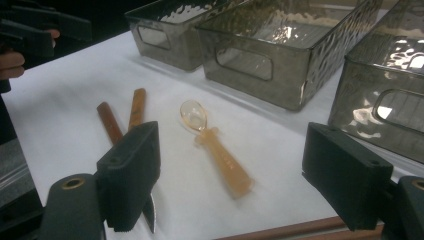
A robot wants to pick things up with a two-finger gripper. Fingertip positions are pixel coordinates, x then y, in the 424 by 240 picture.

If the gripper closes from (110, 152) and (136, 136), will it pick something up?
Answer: No

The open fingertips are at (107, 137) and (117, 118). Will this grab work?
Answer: No

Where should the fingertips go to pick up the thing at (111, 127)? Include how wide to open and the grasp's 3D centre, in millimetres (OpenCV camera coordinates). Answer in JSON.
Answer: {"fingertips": [[96, 130], [124, 116]], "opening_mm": 37, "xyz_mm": [-126, 4, 271]}

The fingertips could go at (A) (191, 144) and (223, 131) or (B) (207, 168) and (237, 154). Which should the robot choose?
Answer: B

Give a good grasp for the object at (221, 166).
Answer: [[203, 167], [238, 151]]

